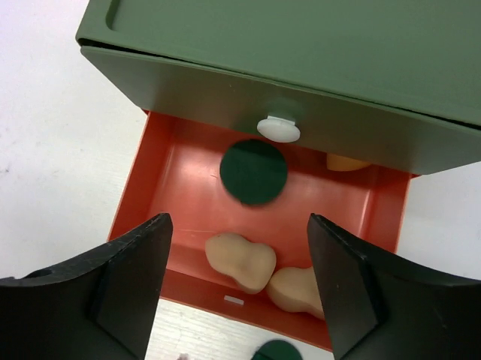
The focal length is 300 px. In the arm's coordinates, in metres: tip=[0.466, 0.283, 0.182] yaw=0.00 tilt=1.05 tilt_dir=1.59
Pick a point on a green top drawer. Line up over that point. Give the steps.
Green top drawer: at (393, 63)
Where the gripper would land: (245, 227)
Offset right in the image: about 0.065 m
Offset up in the image: about 0.060 m
Image right, in the arm's axes = (cos(yaw), sin(yaw)) = (cos(0.00), sin(0.00)) = (1.000, 0.000)
Image up, in the arm's axes = (-sin(yaw), cos(yaw)) = (0.000, 1.000)
Move = offset right * image right + offset up * image up = 0.065 * (1.000, 0.000) + 0.060 * (0.000, 1.000) = (0.065, 0.060) m
Goal = tip + move = (0.466, 0.283) + (0.065, 0.060) = (0.531, 0.343) m
Length of the move = sqrt(0.065^2 + 0.060^2) = 0.088 m
Lined up before moving (within 0.02 m)? 0.088 >= 0.02, so no
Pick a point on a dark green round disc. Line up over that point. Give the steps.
Dark green round disc: at (252, 165)
Where the gripper would land: (245, 227)
Offset right in the image: about 0.007 m
Offset up in the image: about 0.050 m
Image right, in the arm's axes = (cos(yaw), sin(yaw)) = (cos(0.00), sin(0.00)) = (1.000, 0.000)
Image up, in the arm's axes = (-sin(yaw), cos(yaw)) = (0.000, 1.000)
Move = offset right * image right + offset up * image up = 0.007 * (1.000, 0.000) + 0.050 * (0.000, 1.000) = (0.007, 0.050) m
Goal = tip + move = (0.466, 0.283) + (0.007, 0.050) = (0.473, 0.333) m
Length of the move = sqrt(0.007^2 + 0.050^2) = 0.050 m
Lined up before moving (within 0.02 m)? 0.050 >= 0.02, so no
